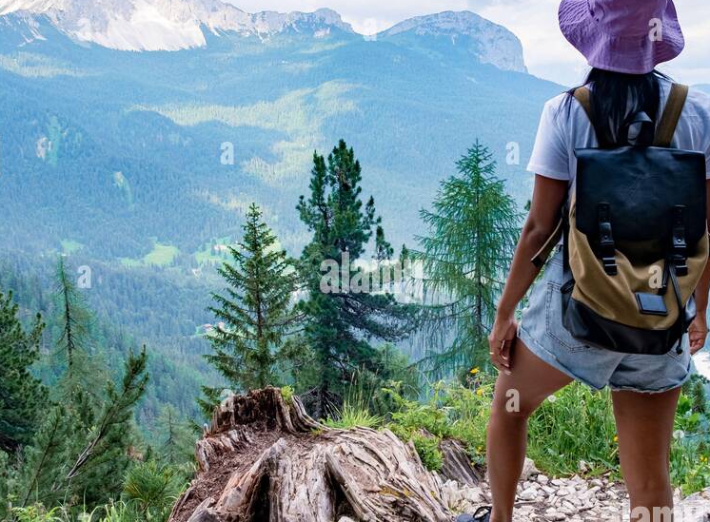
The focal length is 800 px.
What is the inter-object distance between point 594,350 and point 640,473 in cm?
55

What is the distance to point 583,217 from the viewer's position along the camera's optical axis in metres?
2.55

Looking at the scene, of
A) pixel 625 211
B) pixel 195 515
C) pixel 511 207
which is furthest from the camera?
pixel 511 207

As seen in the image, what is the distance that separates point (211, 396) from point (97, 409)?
4.35m

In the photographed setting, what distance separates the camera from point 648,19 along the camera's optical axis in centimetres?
263

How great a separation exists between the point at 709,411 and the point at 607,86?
16.0 feet

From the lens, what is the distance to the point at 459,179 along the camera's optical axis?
19759 mm

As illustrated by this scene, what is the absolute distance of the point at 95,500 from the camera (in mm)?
21165

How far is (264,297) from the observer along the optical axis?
25785 mm

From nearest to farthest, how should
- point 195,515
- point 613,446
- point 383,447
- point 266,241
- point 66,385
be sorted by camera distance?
1. point 195,515
2. point 383,447
3. point 613,446
4. point 266,241
5. point 66,385

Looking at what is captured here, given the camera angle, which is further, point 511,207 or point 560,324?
point 511,207

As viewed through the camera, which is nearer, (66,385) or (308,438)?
(308,438)

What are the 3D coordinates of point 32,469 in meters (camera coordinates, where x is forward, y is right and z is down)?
(15.98, -6.50, 4.21)

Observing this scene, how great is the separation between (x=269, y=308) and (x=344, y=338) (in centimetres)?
274

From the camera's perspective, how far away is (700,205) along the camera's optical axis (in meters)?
2.53

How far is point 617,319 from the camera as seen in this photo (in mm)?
2523

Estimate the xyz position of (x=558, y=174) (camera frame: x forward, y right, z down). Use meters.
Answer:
(2.68, 0.68, -0.29)

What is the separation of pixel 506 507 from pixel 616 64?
6.19 ft

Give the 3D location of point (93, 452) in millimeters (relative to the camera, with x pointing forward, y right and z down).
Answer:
(13677, -4513, 3310)

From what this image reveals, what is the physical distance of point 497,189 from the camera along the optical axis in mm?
19295

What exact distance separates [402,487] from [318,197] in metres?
20.8

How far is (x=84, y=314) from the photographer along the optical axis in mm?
36523

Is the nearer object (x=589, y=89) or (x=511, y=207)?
(x=589, y=89)
